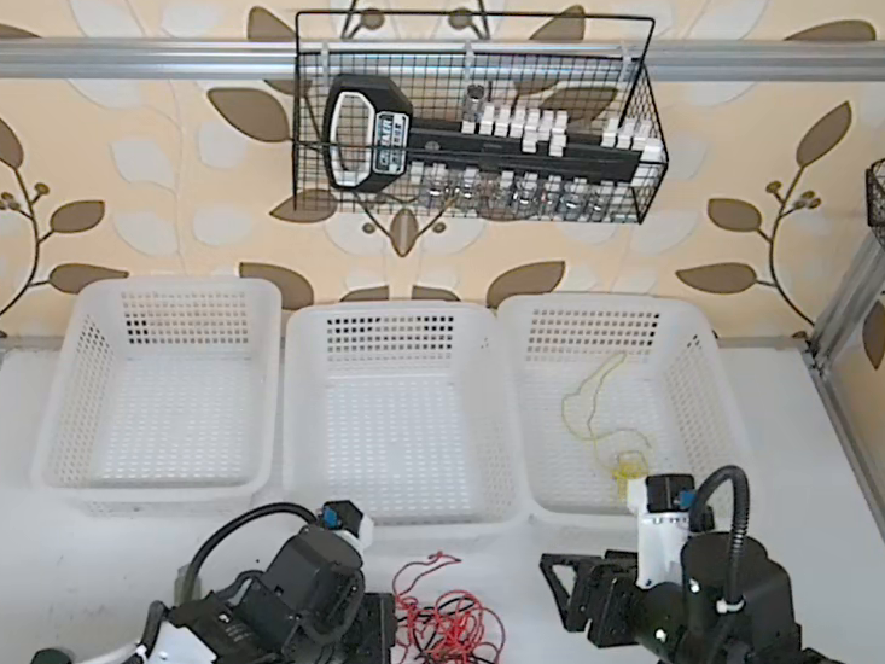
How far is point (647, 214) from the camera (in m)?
0.896
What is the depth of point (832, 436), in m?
1.129
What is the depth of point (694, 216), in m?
1.100
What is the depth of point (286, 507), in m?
0.805
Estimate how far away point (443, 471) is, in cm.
109.0
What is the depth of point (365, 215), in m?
1.108
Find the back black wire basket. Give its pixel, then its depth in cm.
(469, 117), 83.1 cm
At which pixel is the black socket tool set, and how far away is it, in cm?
(518, 157), 83.7 cm
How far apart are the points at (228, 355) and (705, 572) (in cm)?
74.1
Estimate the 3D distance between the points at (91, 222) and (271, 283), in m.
0.235
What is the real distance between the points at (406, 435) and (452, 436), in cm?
5.8
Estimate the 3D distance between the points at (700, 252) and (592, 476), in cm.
32.3
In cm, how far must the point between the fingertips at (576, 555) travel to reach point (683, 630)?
17.6
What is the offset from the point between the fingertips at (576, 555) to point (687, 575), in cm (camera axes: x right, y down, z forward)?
2.4, -1.4, -20.1
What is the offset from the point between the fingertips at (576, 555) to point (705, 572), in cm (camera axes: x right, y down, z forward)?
3.6, -1.6, -20.3
